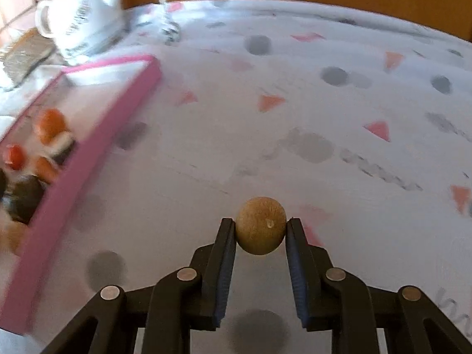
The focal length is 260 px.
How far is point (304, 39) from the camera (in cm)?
27.0
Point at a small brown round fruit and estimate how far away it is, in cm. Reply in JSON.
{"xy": [260, 231], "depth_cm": 10.7}
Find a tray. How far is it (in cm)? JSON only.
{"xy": [100, 138], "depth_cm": 18.0}
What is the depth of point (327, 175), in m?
0.176
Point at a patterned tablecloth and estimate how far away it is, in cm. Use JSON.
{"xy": [390, 158], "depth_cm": 18.3}
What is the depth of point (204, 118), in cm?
21.7
